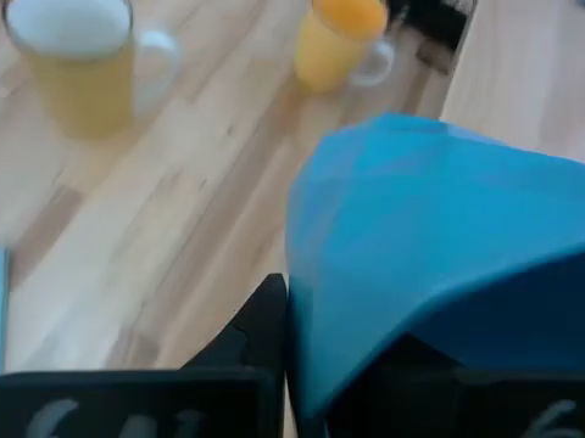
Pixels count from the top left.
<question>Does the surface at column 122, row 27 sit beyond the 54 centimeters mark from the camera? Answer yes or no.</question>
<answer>No.</answer>
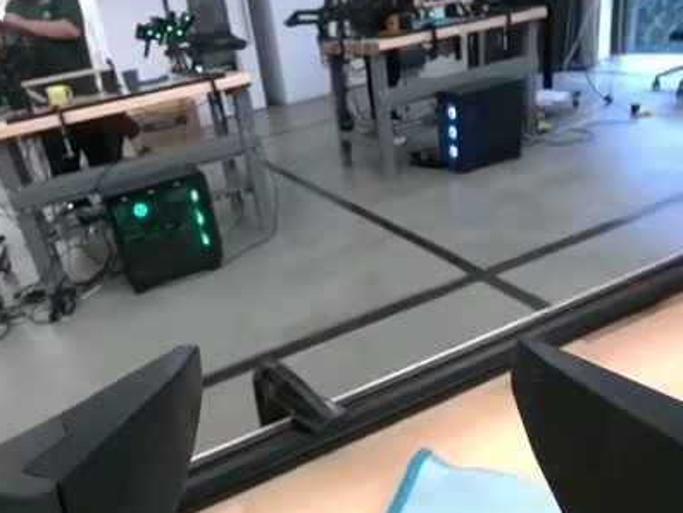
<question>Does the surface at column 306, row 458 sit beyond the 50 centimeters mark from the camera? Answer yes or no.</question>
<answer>No.</answer>
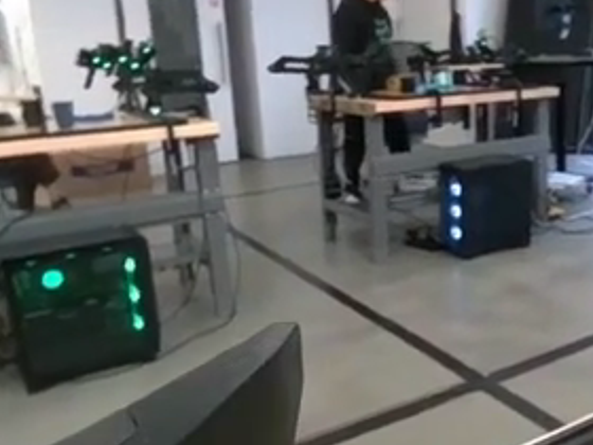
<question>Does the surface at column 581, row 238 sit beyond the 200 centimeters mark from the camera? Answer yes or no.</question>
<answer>Yes.</answer>
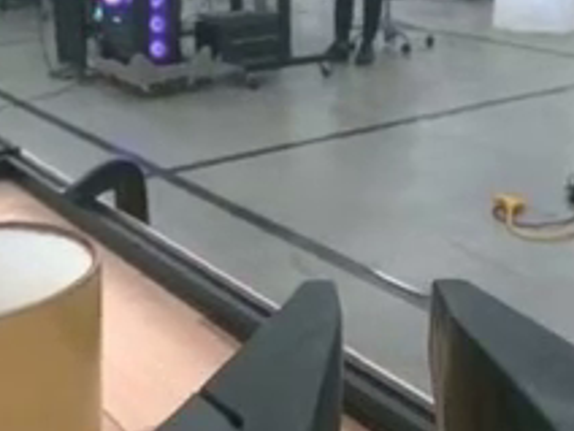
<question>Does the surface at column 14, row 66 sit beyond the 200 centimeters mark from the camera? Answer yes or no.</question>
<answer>Yes.</answer>
